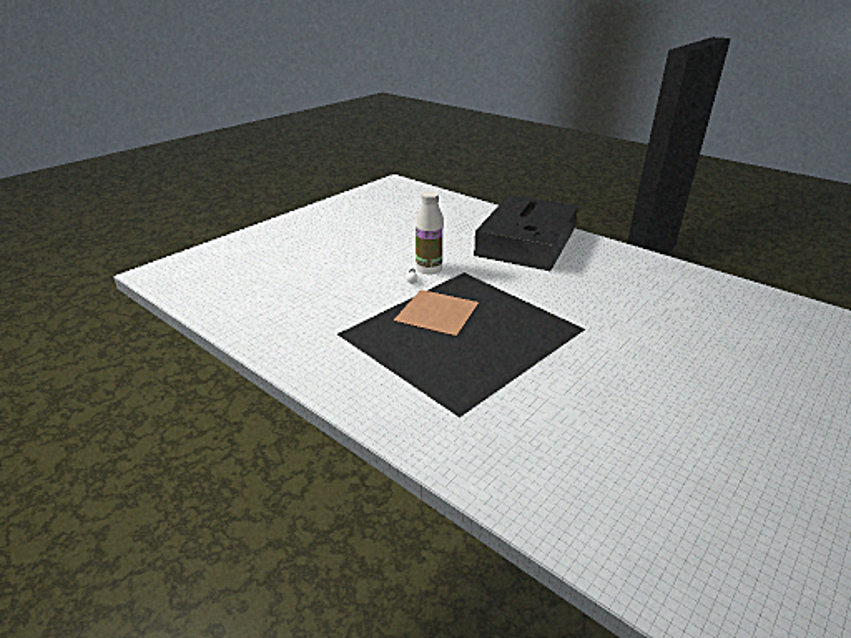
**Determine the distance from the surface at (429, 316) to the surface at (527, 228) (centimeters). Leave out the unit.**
31.3

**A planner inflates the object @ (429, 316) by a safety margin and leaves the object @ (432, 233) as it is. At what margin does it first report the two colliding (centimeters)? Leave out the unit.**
6.3

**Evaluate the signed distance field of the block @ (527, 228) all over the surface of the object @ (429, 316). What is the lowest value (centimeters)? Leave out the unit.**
16.5

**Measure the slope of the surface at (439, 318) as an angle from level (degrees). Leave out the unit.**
0

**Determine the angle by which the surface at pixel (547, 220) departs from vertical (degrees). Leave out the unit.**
90

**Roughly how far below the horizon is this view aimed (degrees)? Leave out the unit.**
33

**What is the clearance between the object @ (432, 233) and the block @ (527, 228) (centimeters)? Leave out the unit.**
7.6

